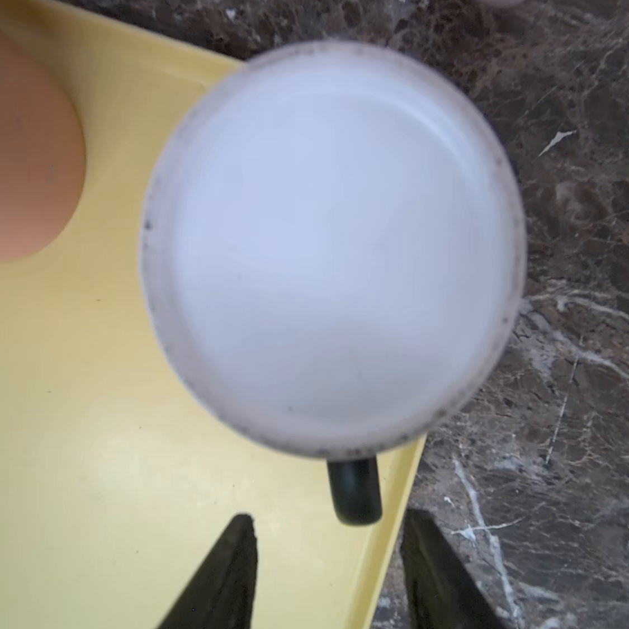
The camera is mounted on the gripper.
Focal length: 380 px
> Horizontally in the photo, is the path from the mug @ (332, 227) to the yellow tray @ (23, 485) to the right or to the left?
left
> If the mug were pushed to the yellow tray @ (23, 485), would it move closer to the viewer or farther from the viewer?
farther
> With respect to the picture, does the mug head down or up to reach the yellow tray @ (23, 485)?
down
